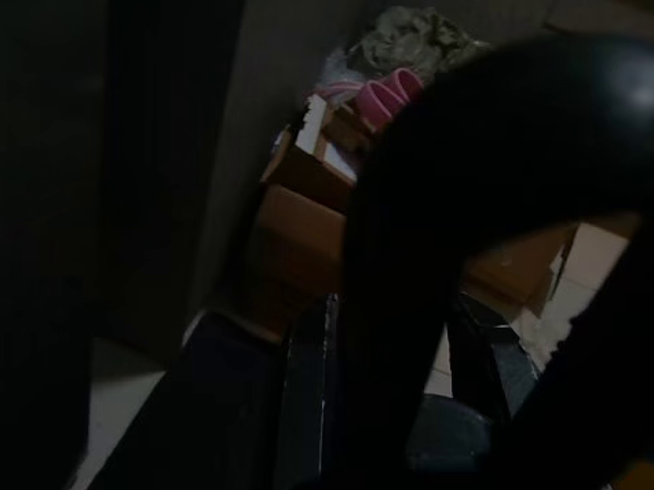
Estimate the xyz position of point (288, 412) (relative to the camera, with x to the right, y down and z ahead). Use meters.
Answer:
(-0.005, 0.021, 0.072)

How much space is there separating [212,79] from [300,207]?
33.0 cm

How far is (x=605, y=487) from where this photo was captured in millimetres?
67

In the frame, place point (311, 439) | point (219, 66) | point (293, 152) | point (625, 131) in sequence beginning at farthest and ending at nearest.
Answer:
point (293, 152), point (219, 66), point (311, 439), point (625, 131)

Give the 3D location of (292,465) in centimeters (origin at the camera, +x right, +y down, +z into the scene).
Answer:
(-0.4, 2.6, 6.7)

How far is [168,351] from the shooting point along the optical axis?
38.44 inches

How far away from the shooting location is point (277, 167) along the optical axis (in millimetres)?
952

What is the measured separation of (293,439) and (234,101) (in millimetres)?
680

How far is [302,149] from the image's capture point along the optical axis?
92.8 centimetres

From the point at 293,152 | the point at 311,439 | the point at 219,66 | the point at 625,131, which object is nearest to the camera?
the point at 625,131

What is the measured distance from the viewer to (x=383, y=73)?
1.329 metres

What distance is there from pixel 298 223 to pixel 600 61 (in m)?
0.913

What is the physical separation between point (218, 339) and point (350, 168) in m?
0.407

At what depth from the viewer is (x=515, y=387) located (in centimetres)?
8.1

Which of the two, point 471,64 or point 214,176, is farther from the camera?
point 214,176

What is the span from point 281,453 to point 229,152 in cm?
74.1

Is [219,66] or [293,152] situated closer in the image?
[219,66]

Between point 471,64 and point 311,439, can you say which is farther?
point 311,439

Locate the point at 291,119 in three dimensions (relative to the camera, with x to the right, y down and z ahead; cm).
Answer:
(-6.9, -24.4, 108.4)

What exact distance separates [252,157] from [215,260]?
0.188 meters

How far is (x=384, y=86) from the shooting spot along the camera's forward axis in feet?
3.266

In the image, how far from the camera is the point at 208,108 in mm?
686

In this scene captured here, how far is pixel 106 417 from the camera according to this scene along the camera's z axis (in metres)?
0.910
